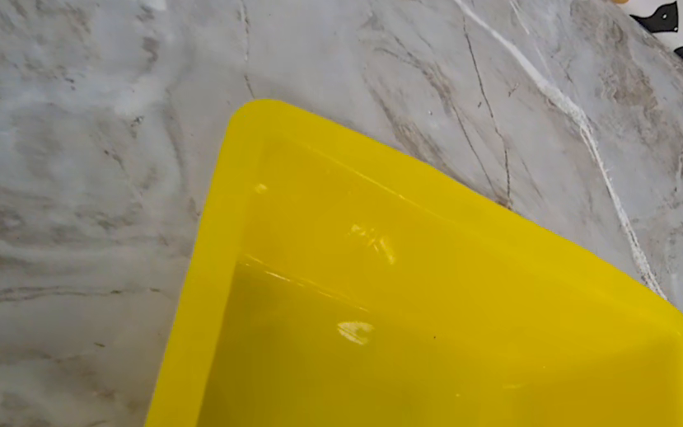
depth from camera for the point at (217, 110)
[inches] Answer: 9.3 in
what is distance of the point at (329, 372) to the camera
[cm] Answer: 20.3 cm
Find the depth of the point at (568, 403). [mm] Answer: 217 mm
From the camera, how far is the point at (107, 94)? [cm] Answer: 22.1 cm
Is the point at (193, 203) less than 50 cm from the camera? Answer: yep
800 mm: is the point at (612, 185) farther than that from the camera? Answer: nope
